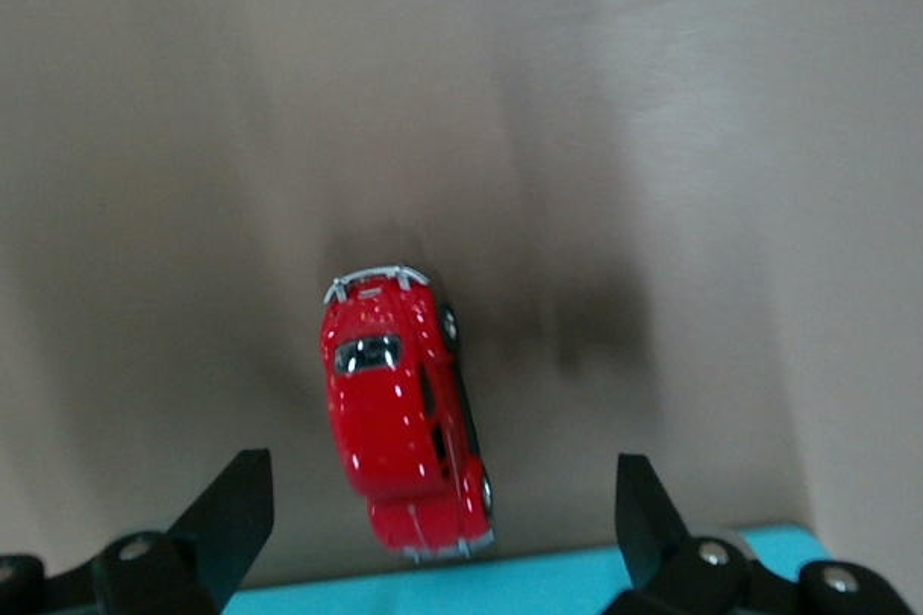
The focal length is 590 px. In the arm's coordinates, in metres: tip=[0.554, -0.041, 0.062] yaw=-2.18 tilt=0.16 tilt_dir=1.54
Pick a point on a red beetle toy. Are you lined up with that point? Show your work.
Red beetle toy: at (403, 412)
Where the gripper would land: (471, 407)
Gap right in the picture ≈ -0.017 m
Gap up in the picture ≈ 0.009 m
Picture right, in the arm's axes = (cos(yaw), sin(yaw)) = (cos(-2.18), sin(-2.18)) = (-0.572, -0.820)
Picture up, in the arm's axes = (-sin(yaw), cos(yaw)) = (0.820, -0.572)
Move = gap right × picture right + gap up × picture up = -0.017 × (-0.572, -0.820) + 0.009 × (0.820, -0.572) = (0.017, 0.009) m
Goal = tip + move = (0.554, -0.041) + (0.017, 0.009) = (0.571, -0.032) m
Distance to move = √(0.017² + 0.009²) = 0.019 m
Lined up (within 0.02 m)? 0.019 < 0.02, so yes
